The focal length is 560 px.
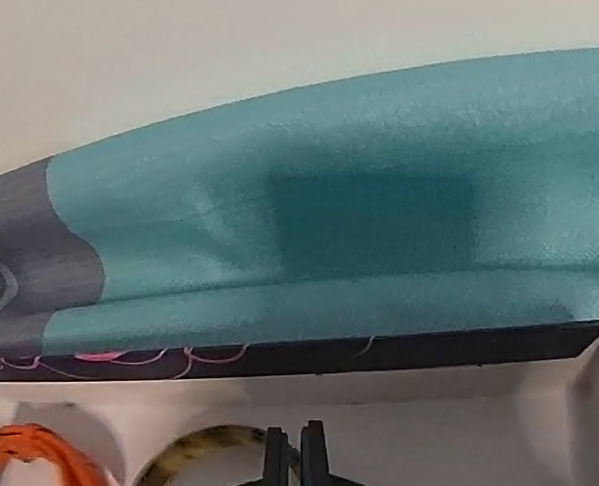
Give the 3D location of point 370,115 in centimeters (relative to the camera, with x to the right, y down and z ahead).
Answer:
(2.3, -4.2, 17.7)

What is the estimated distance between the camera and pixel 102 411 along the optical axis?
16.7 cm

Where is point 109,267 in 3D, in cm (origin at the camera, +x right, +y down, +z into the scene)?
(-8.7, 1.0, 24.4)

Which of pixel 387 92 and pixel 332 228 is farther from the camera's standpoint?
pixel 332 228

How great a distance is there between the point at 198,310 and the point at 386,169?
9.0cm

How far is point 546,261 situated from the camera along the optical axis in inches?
7.18

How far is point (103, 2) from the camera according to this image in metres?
0.172

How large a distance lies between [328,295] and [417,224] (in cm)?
4.1

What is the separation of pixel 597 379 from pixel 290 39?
0.452ft

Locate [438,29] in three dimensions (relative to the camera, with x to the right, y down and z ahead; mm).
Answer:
(44, -69, 165)

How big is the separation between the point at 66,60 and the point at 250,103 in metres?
0.074

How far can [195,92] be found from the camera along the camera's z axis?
7.75 inches

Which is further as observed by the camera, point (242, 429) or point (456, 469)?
point (242, 429)

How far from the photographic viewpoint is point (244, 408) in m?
0.154

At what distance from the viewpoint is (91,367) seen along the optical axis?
16.0 cm

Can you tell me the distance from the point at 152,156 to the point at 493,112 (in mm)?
122

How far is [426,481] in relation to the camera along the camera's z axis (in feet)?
0.422

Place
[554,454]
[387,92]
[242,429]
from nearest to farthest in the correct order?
[554,454], [242,429], [387,92]

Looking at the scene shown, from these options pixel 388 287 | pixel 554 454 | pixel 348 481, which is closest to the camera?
pixel 348 481

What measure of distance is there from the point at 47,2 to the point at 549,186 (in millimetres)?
185

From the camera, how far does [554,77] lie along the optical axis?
0.156 m

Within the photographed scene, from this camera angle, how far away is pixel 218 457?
0.151 m

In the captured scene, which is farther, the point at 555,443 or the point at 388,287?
the point at 388,287
